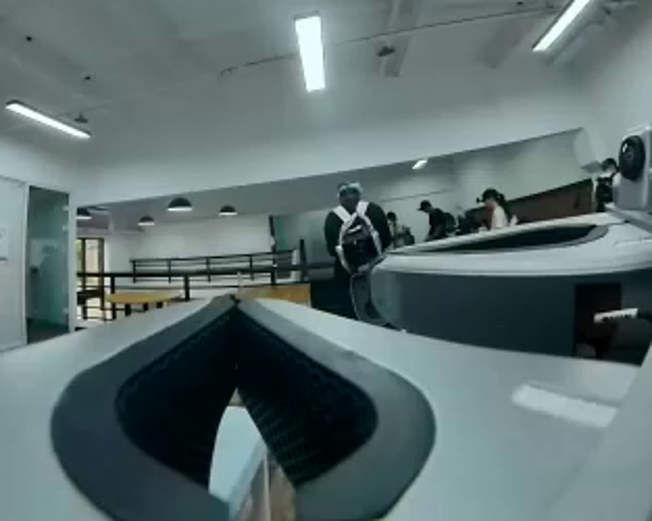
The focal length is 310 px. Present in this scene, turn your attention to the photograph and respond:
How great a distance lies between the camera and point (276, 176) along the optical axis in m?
4.164

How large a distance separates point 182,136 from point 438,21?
3.846 metres

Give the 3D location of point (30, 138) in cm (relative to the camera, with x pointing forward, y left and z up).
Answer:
(299.0, 421.5, 144.3)

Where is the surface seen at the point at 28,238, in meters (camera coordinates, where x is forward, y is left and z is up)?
(3.776, 4.740, -0.048)

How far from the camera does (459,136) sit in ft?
13.359

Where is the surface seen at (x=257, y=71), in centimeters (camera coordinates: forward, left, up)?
(358.8, 83.3, 247.9)

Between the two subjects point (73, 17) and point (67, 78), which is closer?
point (73, 17)

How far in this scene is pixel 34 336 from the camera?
3.632 m

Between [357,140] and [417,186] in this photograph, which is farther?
[417,186]

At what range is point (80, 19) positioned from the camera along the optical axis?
71.20 inches

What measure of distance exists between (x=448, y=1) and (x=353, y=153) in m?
2.198

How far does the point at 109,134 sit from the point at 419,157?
487.4cm

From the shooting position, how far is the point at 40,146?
3.225 metres

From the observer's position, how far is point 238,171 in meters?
4.154

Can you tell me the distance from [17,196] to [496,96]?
6951mm

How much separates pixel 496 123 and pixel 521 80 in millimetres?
862

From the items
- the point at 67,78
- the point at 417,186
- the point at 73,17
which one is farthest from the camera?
the point at 417,186

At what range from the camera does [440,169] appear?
6.360 meters

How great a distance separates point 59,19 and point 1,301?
3.655m

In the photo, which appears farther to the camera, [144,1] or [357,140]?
[357,140]

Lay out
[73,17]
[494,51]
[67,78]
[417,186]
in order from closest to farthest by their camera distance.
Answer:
[73,17]
[67,78]
[494,51]
[417,186]

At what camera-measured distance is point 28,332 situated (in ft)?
12.109

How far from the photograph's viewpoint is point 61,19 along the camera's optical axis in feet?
5.626
